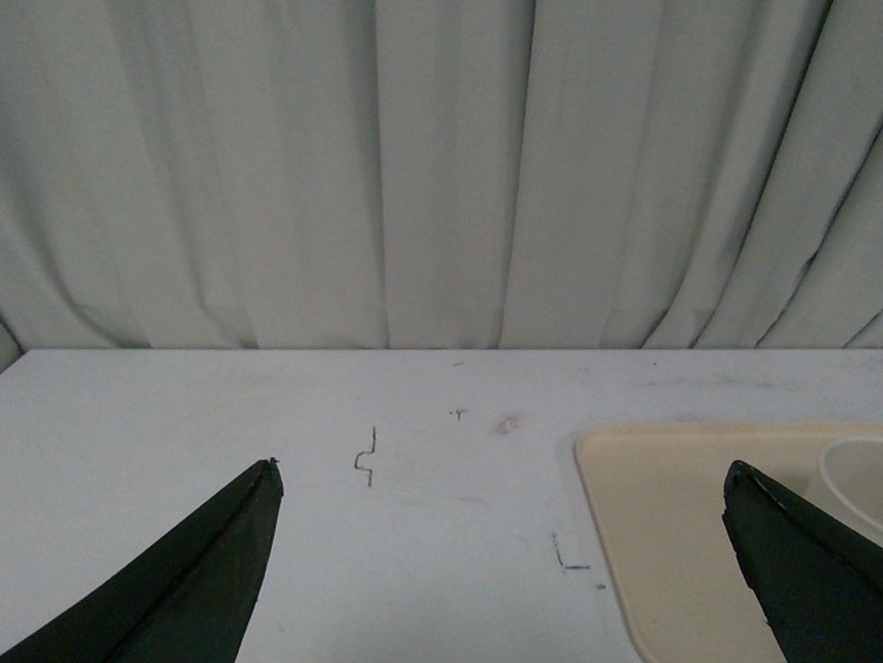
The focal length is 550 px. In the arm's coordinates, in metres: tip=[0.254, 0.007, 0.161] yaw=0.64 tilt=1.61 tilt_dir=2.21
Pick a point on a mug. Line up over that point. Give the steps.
Mug: at (858, 477)
Going straight down, the gripper lands: below the image
Gap right in the image: about 0.280 m
Gap up in the image: about 0.202 m
Image right, in the arm's axes = (cos(yaw), sin(yaw)) = (cos(0.64), sin(0.64)) = (0.802, 0.597)
Image up, in the arm's axes = (-sin(yaw), cos(yaw)) = (-0.597, 0.802)
Move = gap right * image right + gap up * image up = 0.280 * (0.802, 0.597) + 0.202 * (-0.597, 0.802) = (0.104, 0.329) m
Target = tip + move = (0.254, 0.007) + (0.104, 0.329) = (0.358, 0.336) m
Length of the move = sqrt(0.104^2 + 0.329^2) = 0.345 m
Lined up to begin with (within 0.02 m)? 0.345 >= 0.02, so no
